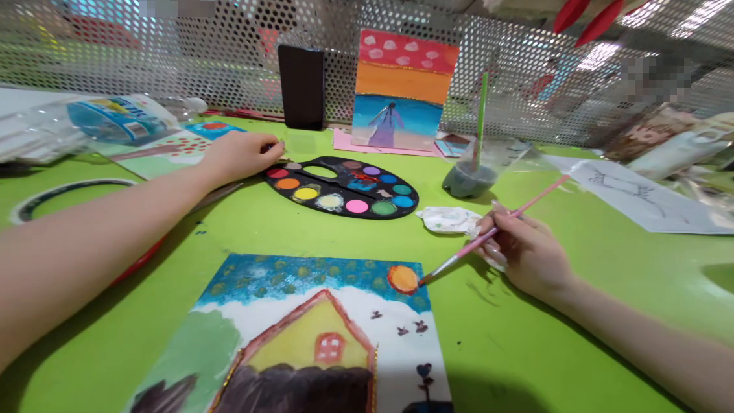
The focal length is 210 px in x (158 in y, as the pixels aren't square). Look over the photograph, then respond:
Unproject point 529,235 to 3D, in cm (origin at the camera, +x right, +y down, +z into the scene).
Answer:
(13.3, 3.2, 16.5)

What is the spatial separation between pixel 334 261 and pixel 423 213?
133 millimetres

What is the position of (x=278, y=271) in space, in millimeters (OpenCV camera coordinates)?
(-76, 75, 178)

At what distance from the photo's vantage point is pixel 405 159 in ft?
1.234

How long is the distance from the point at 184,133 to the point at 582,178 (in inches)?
29.88

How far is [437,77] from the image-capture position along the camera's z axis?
36.4 cm

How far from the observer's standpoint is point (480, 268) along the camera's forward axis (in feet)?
0.698

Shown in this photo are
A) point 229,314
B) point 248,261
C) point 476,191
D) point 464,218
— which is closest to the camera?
point 229,314

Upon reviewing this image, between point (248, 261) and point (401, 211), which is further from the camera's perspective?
point (401, 211)

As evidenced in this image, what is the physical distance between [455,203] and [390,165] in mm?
135

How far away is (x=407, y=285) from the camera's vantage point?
0.599 feet

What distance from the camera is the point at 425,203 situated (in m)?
0.288

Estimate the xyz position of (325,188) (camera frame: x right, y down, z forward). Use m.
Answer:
(-0.055, -0.032, 0.275)

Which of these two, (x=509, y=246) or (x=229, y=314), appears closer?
(x=229, y=314)

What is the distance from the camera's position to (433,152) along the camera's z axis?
417 mm

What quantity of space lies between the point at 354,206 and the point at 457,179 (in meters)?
0.161

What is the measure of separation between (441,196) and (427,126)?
0.211 metres

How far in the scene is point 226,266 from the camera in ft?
0.576

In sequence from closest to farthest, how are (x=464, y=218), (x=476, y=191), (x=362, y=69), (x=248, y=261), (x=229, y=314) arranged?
(x=229, y=314), (x=248, y=261), (x=464, y=218), (x=476, y=191), (x=362, y=69)

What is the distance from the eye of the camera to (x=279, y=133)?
40.6 cm

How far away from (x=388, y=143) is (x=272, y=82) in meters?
0.280

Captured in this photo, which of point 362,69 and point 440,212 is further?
point 362,69

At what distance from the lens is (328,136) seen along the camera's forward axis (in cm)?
41.1
